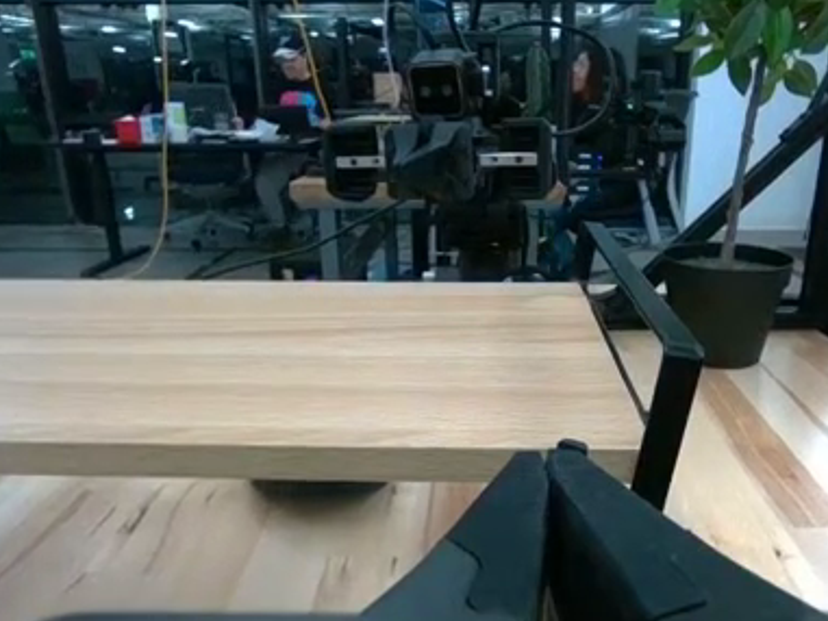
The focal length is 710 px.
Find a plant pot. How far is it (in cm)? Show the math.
Pixel: (724, 296)
Endpoints: (729, 265), (729, 368)
Size in pixels = 368 - 265 = 103 px
Physical size ≈ 9.7 cm
Distance = focal length * physical size / size in pixels = 710 * 9.7 / 103 = 66.9 cm
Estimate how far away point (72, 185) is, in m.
3.365
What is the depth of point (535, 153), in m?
0.563
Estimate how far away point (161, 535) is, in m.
0.401
